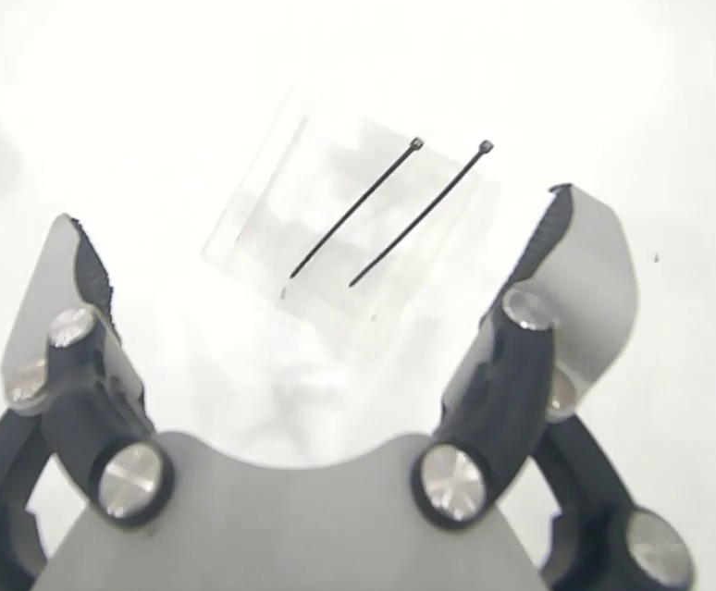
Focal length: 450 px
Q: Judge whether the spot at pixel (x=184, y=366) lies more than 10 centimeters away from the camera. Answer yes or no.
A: Yes.
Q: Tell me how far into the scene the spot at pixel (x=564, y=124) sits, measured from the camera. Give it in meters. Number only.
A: 0.211
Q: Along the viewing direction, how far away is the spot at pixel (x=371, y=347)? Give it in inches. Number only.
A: 9.2
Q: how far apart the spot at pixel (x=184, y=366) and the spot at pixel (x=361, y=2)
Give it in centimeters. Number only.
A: 22.0
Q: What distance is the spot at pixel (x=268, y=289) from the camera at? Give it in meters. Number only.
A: 0.226
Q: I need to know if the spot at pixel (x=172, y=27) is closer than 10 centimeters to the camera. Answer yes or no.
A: No.
